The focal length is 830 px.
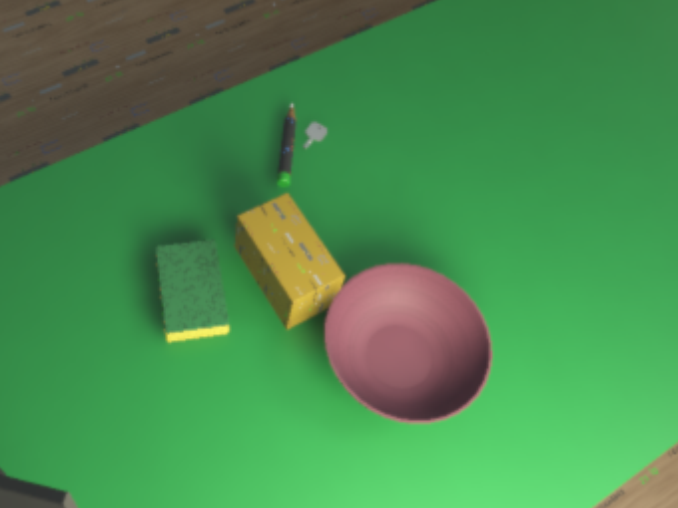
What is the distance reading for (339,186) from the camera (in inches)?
44.00

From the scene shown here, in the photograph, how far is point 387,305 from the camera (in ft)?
3.38

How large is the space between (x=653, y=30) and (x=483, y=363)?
2.291ft

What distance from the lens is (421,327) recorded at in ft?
3.39

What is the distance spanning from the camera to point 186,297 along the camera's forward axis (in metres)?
0.98

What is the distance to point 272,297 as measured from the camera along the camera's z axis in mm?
1001

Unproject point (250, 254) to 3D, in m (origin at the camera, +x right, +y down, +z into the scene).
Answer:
(-0.108, 0.000, 1.002)

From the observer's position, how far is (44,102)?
195.3 cm

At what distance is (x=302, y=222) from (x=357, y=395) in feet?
0.69

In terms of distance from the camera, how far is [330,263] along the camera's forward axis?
96.9 centimetres

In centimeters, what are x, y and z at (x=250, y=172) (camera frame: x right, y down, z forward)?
(-12.0, -11.0, 110.6)

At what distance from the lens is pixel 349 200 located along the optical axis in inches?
43.68

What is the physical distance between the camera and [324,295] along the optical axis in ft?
3.22

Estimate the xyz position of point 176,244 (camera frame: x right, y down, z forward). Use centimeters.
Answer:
(-20.0, -1.2, 100.7)
